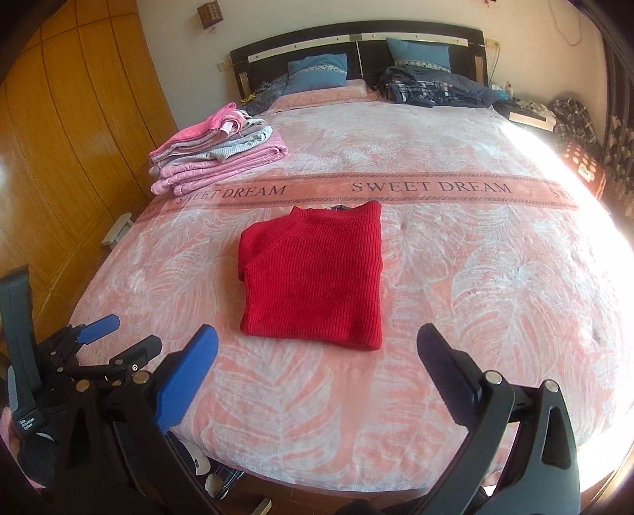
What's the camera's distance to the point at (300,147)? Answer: 31.1 inches.
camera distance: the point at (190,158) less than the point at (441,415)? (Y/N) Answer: N.
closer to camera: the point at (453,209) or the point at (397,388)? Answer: The point at (397,388).
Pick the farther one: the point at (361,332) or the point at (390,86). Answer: The point at (390,86).
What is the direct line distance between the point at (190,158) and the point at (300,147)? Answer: 15.2 inches.
